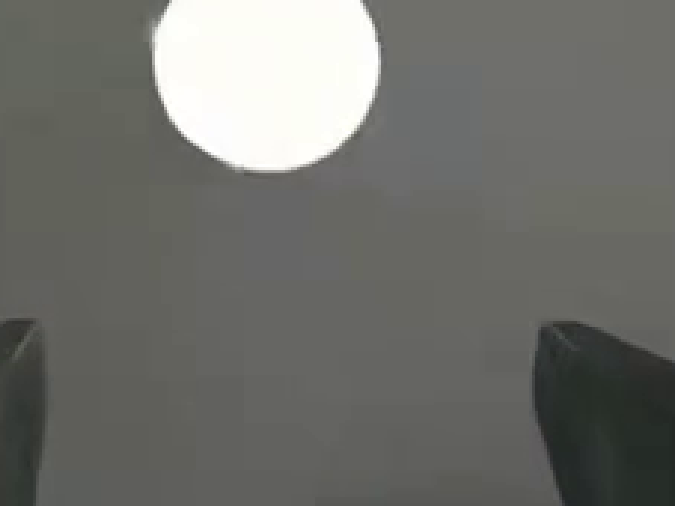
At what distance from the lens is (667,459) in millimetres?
85

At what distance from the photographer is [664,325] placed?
0.333m

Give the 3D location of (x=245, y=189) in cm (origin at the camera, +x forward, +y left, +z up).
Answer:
(30.7, 3.0, 2.0)

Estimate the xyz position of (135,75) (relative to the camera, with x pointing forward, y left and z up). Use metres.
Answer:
(0.295, 0.063, 0.055)

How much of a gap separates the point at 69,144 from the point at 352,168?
0.294 ft

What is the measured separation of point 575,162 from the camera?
12.46 inches

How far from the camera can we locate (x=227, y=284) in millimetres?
314

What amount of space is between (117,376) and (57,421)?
2.6 centimetres

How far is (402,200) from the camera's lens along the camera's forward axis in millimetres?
313

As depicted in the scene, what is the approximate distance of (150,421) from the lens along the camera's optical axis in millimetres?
322

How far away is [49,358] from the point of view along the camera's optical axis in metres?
0.314

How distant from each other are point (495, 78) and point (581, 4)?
0.111 feet

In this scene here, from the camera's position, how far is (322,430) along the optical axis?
32.9 centimetres

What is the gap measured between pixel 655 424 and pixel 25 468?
0.061 m

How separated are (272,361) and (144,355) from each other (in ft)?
0.138

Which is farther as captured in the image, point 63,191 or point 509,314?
point 509,314

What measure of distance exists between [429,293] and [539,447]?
0.066 m

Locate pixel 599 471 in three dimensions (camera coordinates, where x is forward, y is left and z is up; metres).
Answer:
(0.096, -0.024, -0.020)

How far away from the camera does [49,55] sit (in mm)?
290
